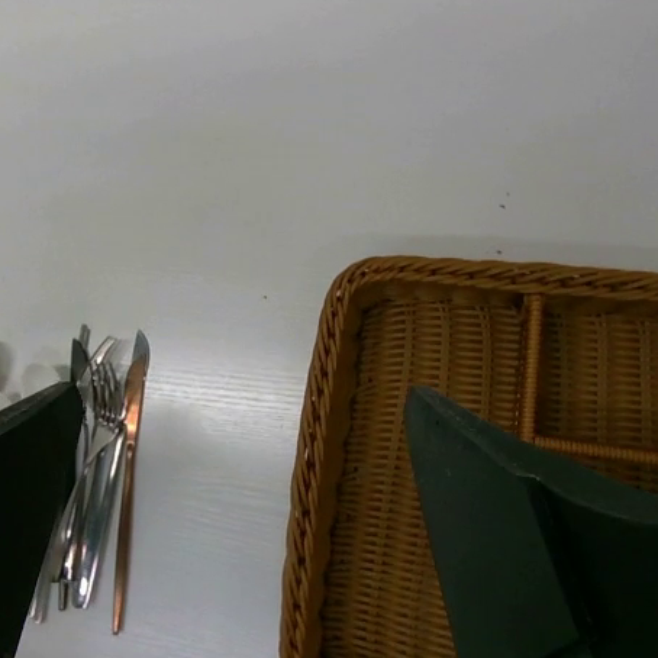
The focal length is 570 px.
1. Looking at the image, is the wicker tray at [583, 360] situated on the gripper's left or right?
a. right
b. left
a
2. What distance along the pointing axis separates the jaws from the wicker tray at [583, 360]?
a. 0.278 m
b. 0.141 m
b
